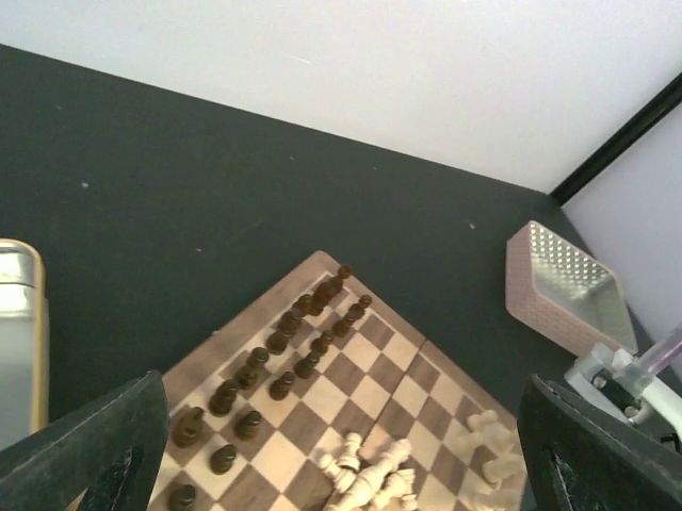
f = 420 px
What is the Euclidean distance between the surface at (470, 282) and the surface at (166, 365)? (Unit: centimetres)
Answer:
39.2
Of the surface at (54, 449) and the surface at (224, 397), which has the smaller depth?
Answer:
surface at (54, 449)
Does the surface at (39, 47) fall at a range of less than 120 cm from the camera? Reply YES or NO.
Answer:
YES
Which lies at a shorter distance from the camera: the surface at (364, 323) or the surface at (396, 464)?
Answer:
surface at (396, 464)
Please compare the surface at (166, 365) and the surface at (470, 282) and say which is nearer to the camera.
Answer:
surface at (166, 365)
